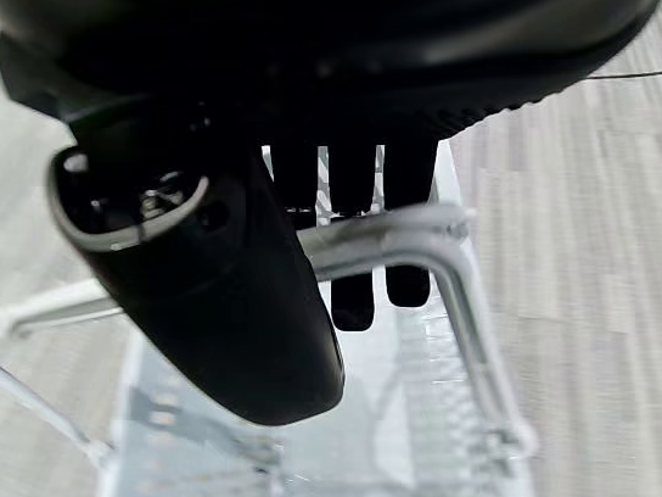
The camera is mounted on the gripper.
How far does the spot at (572, 263) lie from the point of view of this shot?
Answer: 71.7 cm
In this picture, how far from the camera is the spot at (177, 359)?
Answer: 7.3 cm
Is it the spot at (370, 308) or the spot at (309, 363) that's farther from the camera?
Answer: The spot at (370, 308)
What distance separates the spot at (111, 117) from the camera?
Answer: 5.6 cm
